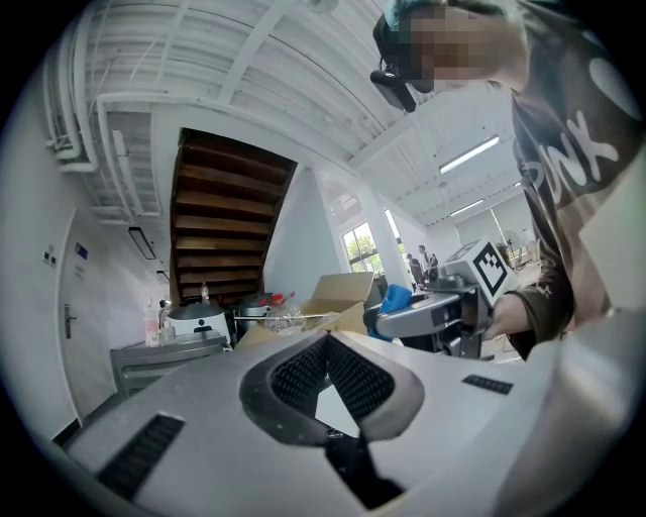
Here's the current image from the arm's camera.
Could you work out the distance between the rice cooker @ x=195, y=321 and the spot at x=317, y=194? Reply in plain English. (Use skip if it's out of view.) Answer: The distance of the rice cooker @ x=195, y=321 from the spot at x=317, y=194 is about 5.4ft.
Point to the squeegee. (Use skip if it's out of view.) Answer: skip
